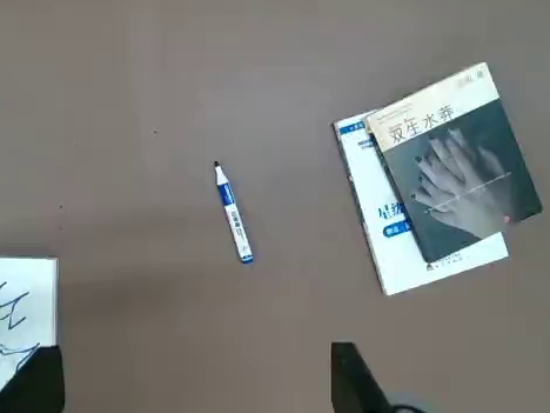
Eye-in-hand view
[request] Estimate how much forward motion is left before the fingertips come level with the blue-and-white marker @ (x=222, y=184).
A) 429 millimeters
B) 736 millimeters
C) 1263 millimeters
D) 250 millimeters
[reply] A
